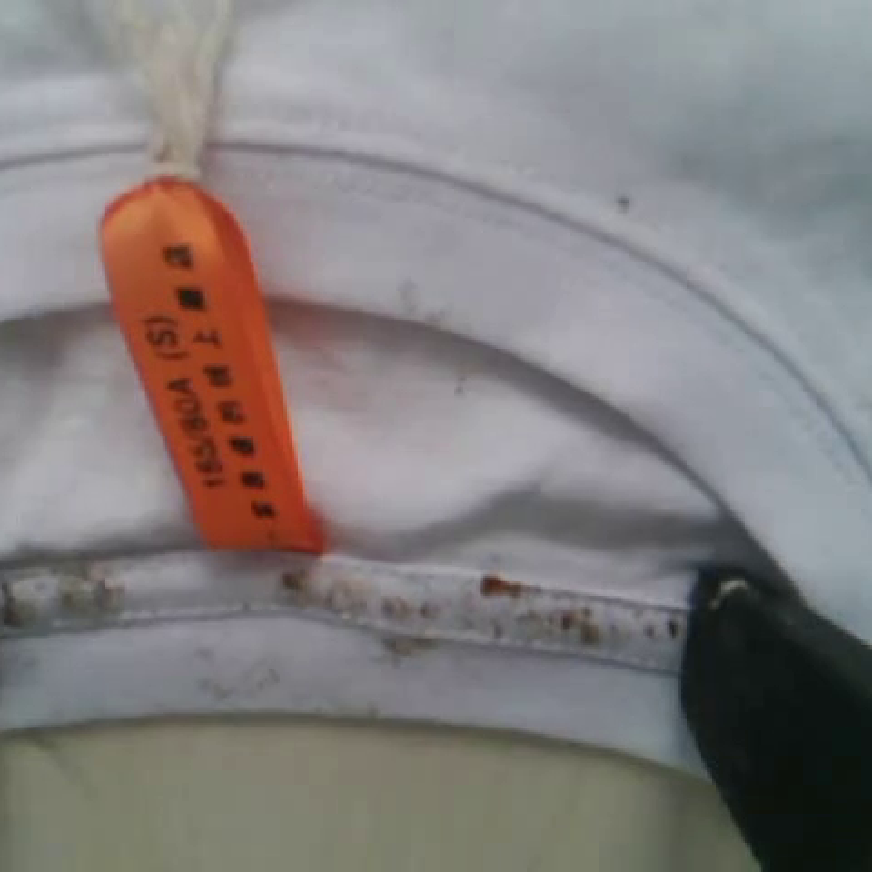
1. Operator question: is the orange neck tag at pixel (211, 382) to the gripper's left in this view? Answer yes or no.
yes
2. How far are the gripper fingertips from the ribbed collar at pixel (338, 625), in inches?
The fingertips are 0.2 inches from the ribbed collar at pixel (338, 625).
